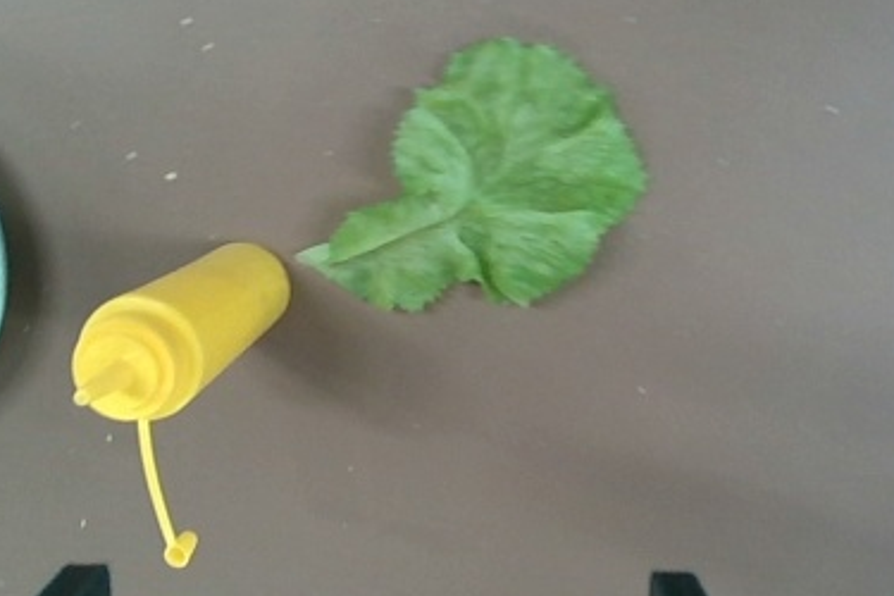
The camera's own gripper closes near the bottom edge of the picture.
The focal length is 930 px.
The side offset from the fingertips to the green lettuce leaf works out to 1.9 inches to the right.
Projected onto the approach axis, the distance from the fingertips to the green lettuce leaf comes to 11.3 inches.
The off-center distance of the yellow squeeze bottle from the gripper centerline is 3.7 inches to the left.
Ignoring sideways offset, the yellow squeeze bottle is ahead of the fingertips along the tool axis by 6.4 inches.
